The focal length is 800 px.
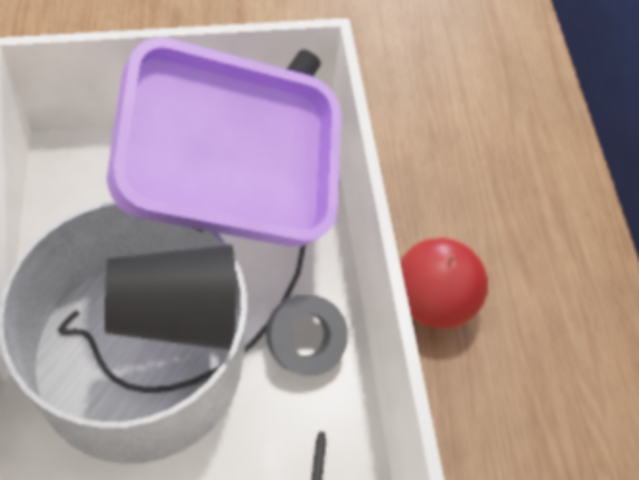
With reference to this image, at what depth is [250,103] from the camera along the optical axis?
60.0 cm

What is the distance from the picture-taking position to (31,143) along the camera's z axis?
0.721 m

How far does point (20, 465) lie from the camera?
1.901ft

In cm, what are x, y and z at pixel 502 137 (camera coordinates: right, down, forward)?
(17.1, -9.7, 76.8)

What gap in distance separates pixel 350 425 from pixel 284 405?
50 millimetres

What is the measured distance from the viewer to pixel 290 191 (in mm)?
599

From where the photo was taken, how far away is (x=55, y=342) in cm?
62.3

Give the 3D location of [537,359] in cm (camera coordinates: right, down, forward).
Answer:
(16.9, 9.2, 65.9)

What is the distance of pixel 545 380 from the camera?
65.0cm

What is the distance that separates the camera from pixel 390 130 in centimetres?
76.3

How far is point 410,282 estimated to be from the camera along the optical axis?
0.624 m

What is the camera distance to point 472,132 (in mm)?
769

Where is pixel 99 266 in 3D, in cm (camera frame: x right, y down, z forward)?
(-18.1, 2.3, 64.8)
